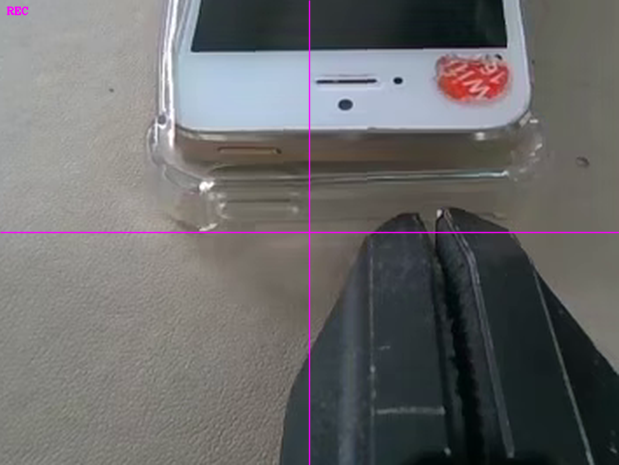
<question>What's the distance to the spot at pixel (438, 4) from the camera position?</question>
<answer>10.7 cm</answer>
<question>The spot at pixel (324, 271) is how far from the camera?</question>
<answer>10.3 cm</answer>
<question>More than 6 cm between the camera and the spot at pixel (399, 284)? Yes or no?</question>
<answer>yes</answer>
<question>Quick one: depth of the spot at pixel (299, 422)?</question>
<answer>6.7 cm</answer>
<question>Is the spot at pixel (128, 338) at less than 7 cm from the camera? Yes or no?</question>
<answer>no</answer>
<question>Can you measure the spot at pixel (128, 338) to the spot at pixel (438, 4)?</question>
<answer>6.9 cm</answer>
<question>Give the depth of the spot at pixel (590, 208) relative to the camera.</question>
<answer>10.3 cm</answer>
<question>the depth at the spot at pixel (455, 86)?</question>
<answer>9.8 cm</answer>
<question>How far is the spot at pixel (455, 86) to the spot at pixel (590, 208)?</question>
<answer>2.9 cm</answer>
